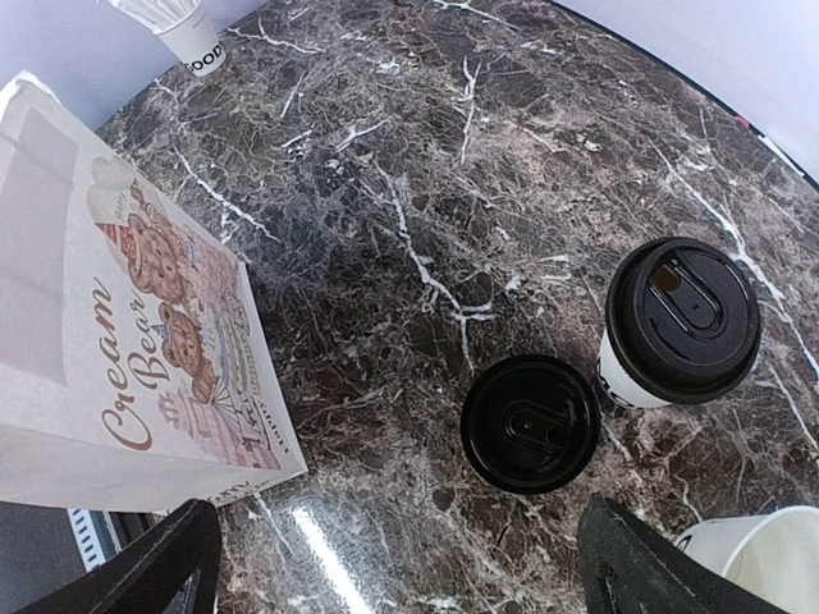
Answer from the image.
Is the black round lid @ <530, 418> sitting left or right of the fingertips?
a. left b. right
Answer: b
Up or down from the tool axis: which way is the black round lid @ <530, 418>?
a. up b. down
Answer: b
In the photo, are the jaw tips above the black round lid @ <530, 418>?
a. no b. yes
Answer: a
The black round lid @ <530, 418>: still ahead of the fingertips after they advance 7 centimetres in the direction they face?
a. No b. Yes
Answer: b
